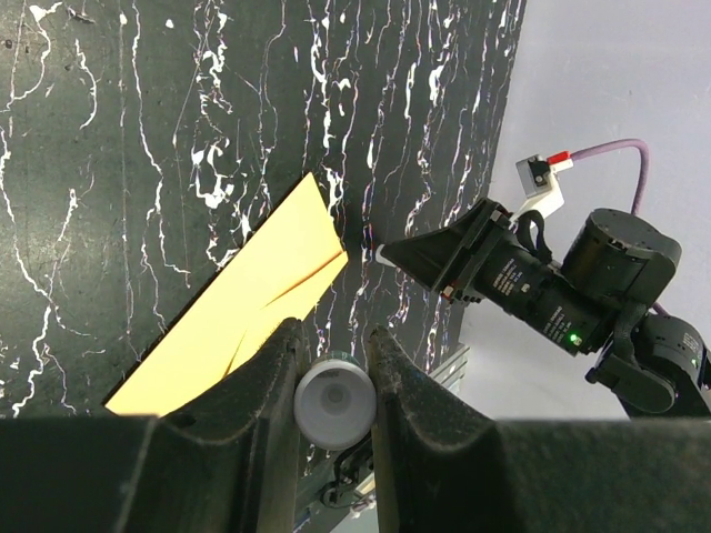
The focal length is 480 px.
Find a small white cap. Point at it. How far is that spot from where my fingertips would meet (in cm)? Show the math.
Where the fingertips would meet: at (335, 328), depth ~ 14.9 cm
Small white cap: at (333, 399), depth ~ 11.3 cm
Ahead = object depth - fingertip depth = 11.3 - 14.9 = -3.6 cm
Right of the fingertips ~ 0.0 cm
Down from the fingertips ~ 1.2 cm
Straight-line distance = sqrt(ahead**2 + right**2 + down**2) = sqrt((-3.6)**2 + 0.0**2 + 1.2**2) = 3.8 cm
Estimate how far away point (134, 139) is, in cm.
25.9
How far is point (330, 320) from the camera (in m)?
0.472
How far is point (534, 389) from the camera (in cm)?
80.8
